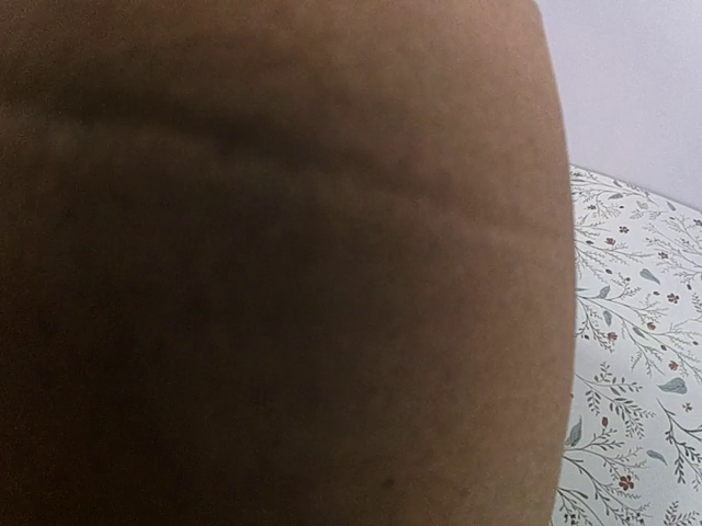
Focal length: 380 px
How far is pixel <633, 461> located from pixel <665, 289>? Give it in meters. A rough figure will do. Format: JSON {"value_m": 0.23}
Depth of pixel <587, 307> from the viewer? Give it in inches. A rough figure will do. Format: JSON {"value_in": 14}
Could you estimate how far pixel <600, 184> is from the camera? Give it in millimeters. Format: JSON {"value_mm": 536}
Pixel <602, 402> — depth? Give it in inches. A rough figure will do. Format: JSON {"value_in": 11}
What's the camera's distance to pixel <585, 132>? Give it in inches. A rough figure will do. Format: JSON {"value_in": 22}
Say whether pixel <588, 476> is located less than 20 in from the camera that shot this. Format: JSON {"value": true}
